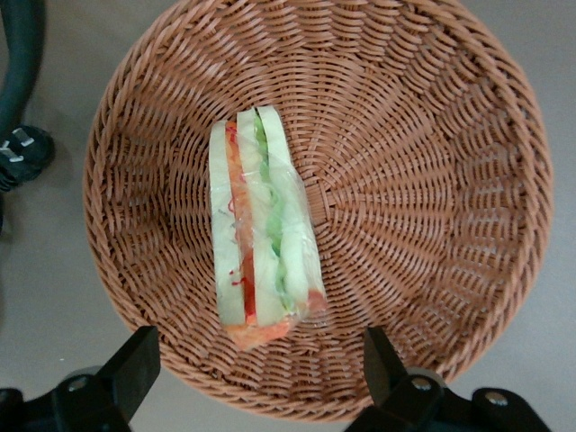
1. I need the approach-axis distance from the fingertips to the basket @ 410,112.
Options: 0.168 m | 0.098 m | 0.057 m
0.098 m
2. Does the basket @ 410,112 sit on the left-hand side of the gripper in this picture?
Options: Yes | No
No
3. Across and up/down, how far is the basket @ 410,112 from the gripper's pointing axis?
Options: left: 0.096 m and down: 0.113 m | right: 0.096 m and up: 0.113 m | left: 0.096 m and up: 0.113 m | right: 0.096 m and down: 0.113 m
right: 0.096 m and up: 0.113 m
